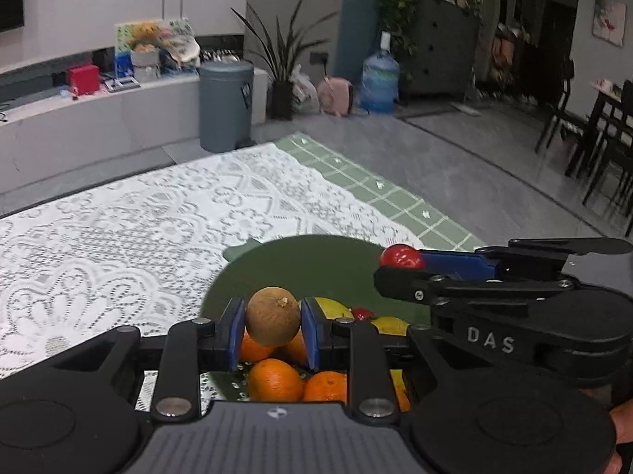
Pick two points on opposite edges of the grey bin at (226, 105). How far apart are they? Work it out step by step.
Actual size ≈ 24.3 cm
Edges: (198, 106), (252, 107)
Size in pixels = √((252 - 198)² + (107 - 106)²) = 54 px
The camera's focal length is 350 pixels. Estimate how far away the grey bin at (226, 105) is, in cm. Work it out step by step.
Depth = focal length · actual size / size in pixels = 350 · 24.3 / 54 = 157.5 cm
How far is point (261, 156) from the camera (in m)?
0.612
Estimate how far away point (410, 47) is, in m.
2.206
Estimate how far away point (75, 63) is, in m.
1.350
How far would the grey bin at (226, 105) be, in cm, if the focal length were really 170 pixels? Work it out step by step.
Depth = focal length · actual size / size in pixels = 170 · 24.3 / 54 = 76.5 cm
